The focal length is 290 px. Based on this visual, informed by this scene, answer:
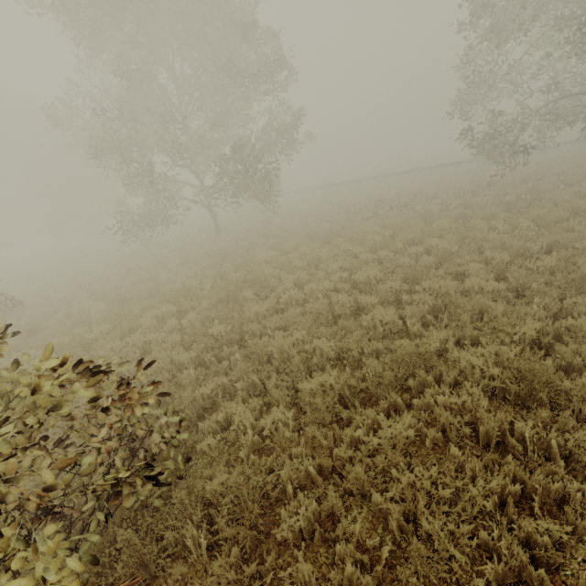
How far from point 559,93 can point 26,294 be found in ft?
106

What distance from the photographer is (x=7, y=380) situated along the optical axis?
2.95m

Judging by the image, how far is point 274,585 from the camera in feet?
9.74

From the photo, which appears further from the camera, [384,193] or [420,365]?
[384,193]

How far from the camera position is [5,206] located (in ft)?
109

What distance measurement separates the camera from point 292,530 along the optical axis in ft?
10.8

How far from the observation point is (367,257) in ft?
33.2

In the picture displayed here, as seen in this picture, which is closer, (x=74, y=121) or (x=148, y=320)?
(x=148, y=320)

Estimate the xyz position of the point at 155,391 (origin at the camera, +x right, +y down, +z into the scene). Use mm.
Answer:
(-1477, 1055, 3141)

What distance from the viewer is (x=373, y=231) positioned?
13.7m

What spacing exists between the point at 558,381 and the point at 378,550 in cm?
308

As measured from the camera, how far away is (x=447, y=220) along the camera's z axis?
12.5 metres

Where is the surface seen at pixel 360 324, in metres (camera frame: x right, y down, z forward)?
(1.63, 0.76, 7.08)

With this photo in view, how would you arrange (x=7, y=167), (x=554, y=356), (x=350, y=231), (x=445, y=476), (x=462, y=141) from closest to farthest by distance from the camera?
1. (x=445, y=476)
2. (x=554, y=356)
3. (x=350, y=231)
4. (x=462, y=141)
5. (x=7, y=167)

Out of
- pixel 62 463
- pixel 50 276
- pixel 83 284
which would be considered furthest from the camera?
pixel 50 276

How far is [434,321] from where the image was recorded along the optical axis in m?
6.39

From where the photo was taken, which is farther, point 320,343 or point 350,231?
point 350,231

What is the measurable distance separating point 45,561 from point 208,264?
472 inches

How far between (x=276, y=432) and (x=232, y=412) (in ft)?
3.32

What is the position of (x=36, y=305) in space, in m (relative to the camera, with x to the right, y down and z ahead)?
(-11.90, 0.57, 13.58)

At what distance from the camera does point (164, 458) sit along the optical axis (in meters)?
3.50
